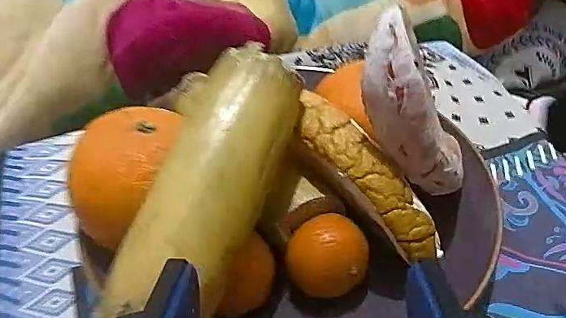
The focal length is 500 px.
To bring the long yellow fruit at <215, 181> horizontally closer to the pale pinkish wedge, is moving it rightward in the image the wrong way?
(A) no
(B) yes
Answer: (A) no
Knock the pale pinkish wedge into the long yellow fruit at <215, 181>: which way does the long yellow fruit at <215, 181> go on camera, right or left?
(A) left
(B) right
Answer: (A) left
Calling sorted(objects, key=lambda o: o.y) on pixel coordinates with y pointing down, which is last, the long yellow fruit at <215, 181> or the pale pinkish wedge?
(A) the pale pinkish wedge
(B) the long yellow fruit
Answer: (B) the long yellow fruit
